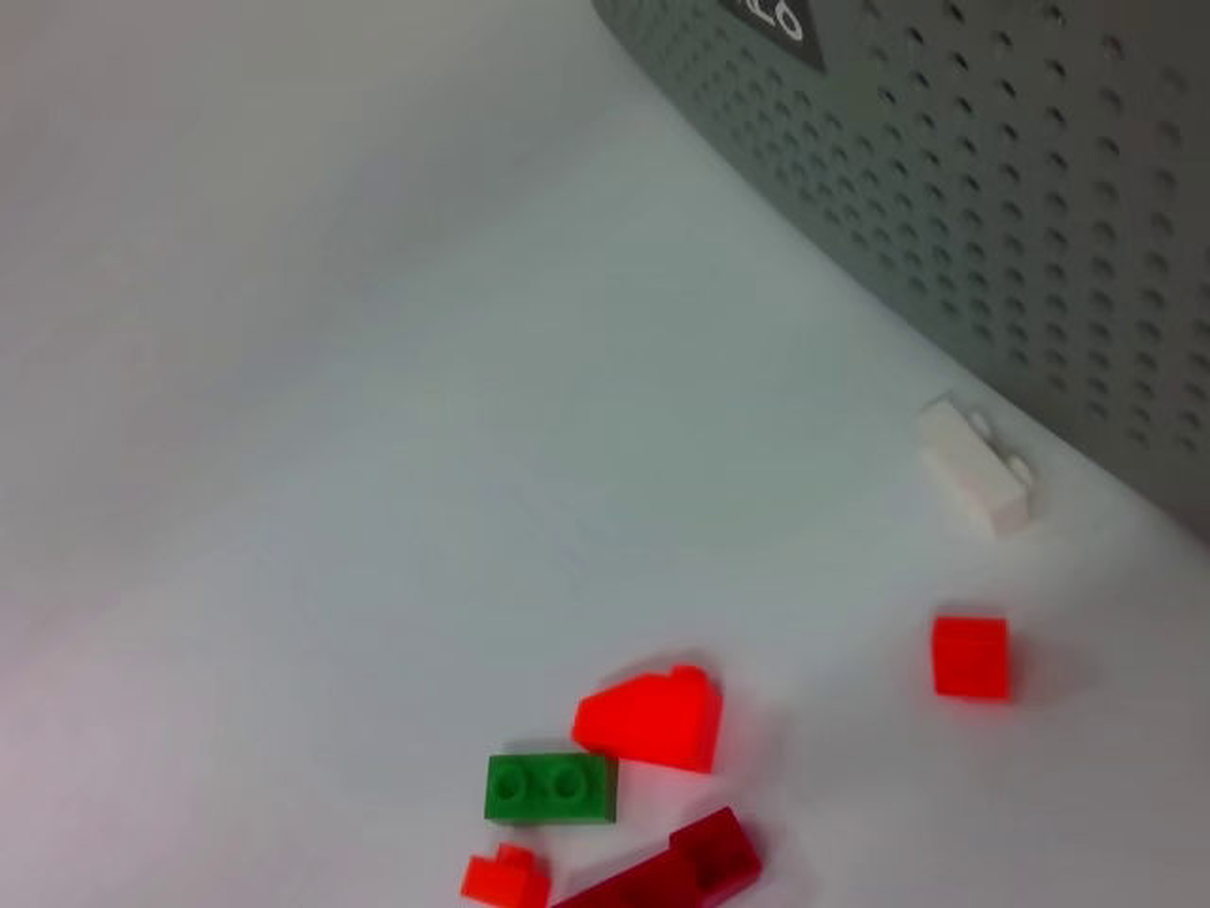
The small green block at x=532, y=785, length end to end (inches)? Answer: Roughly 1.3 in
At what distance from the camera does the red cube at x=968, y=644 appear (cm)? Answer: Roughly 25.8 cm
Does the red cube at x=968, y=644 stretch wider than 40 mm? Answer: No
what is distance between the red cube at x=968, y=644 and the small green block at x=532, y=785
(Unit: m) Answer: Roughly 0.110 m
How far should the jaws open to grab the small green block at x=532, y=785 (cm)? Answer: Roughly 1.6 cm
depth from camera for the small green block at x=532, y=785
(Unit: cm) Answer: Roughly 28.2 cm
